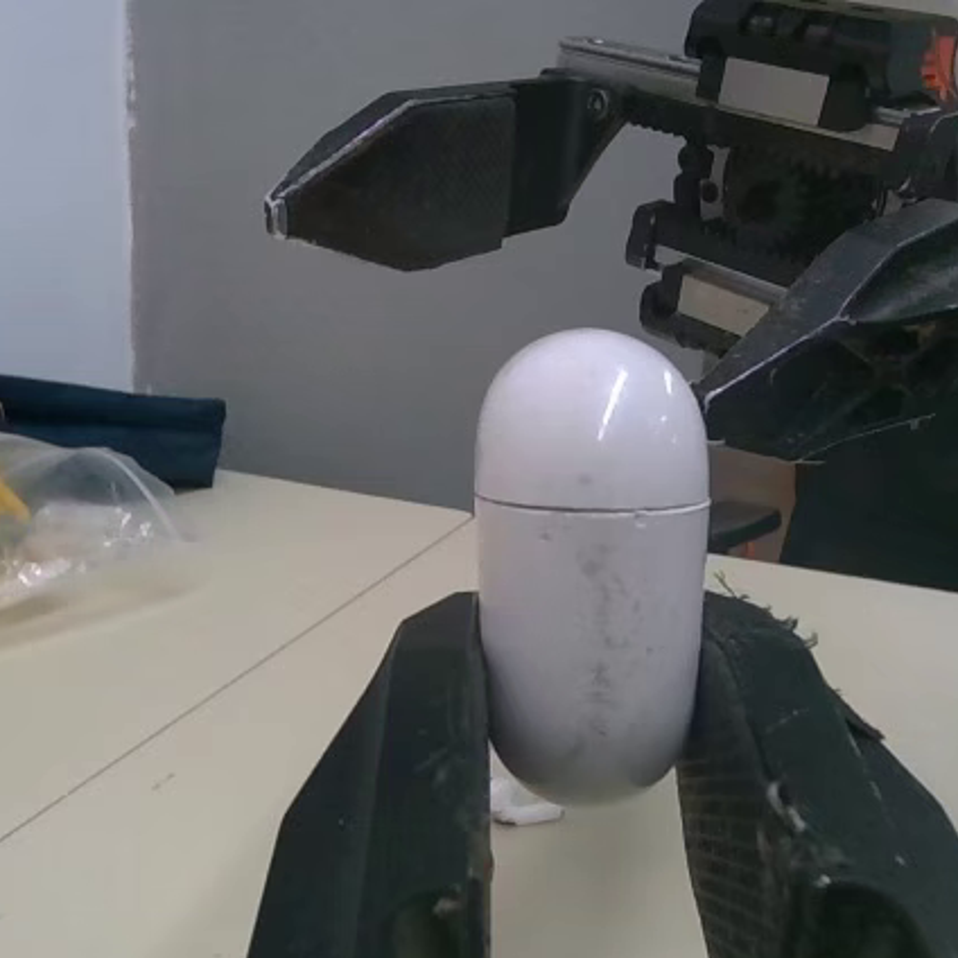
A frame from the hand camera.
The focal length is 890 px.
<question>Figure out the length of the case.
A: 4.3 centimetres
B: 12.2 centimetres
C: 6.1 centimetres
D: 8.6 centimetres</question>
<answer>A</answer>
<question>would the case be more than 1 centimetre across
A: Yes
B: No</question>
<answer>A</answer>
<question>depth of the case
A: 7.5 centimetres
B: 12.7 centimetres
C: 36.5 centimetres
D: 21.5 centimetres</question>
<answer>A</answer>
